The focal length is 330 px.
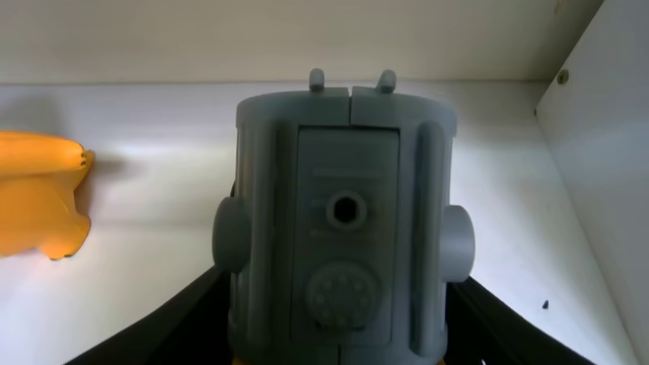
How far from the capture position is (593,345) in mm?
137

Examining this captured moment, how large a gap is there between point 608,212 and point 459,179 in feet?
0.220

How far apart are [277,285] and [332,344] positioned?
0.050 feet

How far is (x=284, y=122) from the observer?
0.214ft

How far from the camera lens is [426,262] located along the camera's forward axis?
6.3 centimetres

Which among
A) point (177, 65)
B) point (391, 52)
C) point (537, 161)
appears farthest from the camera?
point (177, 65)

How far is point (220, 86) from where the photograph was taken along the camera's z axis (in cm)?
24.7

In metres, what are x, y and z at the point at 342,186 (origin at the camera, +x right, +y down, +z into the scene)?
(0.005, 0.001, 0.063)

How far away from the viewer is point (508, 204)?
177 mm

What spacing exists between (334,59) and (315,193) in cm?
18.4

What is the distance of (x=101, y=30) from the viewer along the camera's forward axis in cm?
21.8

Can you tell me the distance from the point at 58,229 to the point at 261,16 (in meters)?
0.163

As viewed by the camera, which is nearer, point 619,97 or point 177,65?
point 619,97

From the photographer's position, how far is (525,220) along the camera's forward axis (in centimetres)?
17.1

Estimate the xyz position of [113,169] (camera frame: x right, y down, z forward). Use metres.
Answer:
(-0.130, -0.008, 0.207)

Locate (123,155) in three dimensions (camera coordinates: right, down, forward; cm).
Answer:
(-12.7, -1.8, 21.4)

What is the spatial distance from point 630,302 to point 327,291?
15.7 cm

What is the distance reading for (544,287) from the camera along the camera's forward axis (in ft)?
0.497

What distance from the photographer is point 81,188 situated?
0.658ft

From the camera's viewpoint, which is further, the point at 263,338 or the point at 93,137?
the point at 93,137

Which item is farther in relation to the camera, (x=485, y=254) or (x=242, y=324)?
(x=485, y=254)

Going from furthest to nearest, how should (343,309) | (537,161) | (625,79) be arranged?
(537,161), (625,79), (343,309)

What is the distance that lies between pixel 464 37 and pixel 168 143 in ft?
0.663
